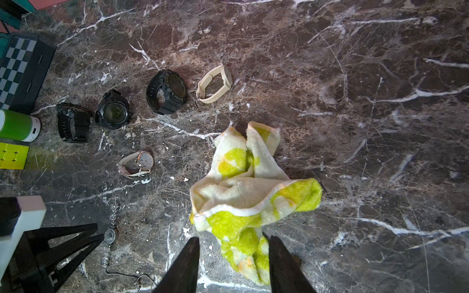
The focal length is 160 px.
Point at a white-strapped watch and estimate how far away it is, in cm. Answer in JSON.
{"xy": [222, 70], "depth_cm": 26.6}
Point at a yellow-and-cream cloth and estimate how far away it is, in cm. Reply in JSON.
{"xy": [246, 193], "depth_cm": 19.5}
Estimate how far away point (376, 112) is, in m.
0.231
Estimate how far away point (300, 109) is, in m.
0.259
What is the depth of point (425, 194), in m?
0.204
